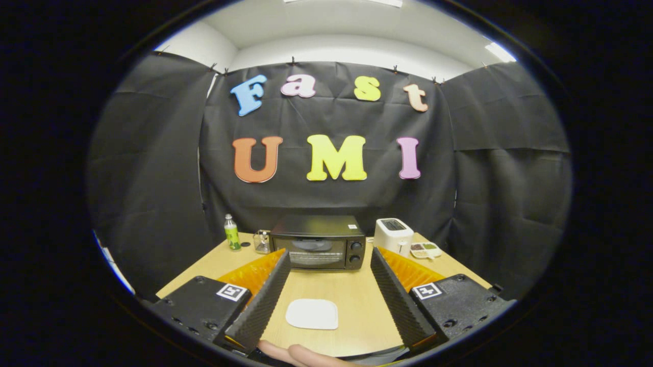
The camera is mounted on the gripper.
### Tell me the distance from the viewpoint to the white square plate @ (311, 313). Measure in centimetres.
33.0 centimetres.

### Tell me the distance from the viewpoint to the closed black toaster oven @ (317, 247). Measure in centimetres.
51.3 centimetres.

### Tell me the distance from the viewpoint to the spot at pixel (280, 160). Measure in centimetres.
92.4 centimetres.

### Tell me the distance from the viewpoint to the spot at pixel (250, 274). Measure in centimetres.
9.2 centimetres.

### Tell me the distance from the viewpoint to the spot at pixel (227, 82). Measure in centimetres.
82.8 centimetres.

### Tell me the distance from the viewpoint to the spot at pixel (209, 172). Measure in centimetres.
85.0 centimetres.

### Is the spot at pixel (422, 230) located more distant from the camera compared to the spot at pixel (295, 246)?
Yes

